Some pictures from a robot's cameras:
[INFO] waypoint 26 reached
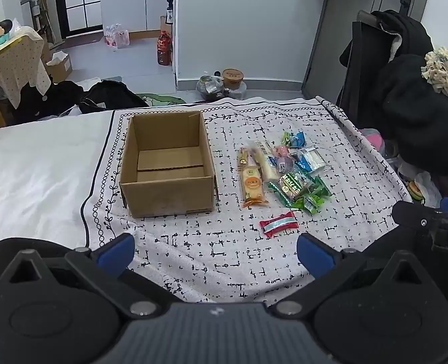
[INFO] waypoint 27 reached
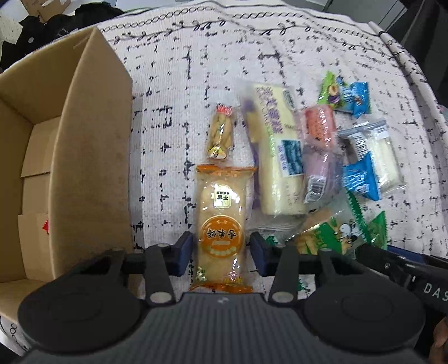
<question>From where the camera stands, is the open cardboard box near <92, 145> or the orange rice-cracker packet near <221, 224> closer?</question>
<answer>the open cardboard box</answer>
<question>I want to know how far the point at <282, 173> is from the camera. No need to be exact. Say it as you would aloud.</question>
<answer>fifteen centimetres</answer>
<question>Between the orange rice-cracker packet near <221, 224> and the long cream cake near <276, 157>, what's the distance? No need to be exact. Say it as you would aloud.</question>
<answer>seven centimetres</answer>
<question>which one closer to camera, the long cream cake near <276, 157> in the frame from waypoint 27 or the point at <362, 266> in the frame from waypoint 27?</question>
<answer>the point at <362, 266> in the frame from waypoint 27</answer>
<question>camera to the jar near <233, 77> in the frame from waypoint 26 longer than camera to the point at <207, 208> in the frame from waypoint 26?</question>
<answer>yes</answer>
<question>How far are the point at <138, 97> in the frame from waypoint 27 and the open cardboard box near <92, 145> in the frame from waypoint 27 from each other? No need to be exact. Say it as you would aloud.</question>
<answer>eleven centimetres</answer>
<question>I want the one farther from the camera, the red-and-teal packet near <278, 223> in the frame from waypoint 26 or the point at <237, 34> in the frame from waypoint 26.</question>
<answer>the point at <237, 34> in the frame from waypoint 26</answer>
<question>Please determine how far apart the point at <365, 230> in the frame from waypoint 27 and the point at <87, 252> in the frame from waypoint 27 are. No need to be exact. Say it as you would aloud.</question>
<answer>twenty centimetres</answer>
